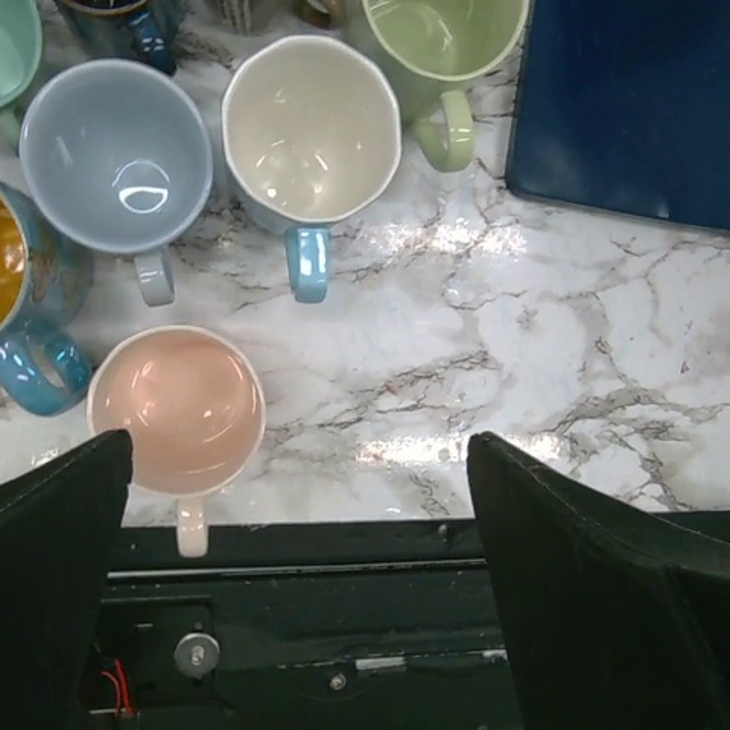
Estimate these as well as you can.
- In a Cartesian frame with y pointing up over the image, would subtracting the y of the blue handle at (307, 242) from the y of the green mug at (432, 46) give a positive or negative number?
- Positive
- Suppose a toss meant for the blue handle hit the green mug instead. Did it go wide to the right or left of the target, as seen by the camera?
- Right
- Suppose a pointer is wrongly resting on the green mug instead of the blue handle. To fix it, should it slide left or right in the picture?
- Left
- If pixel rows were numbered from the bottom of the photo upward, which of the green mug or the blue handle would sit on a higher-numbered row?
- The green mug
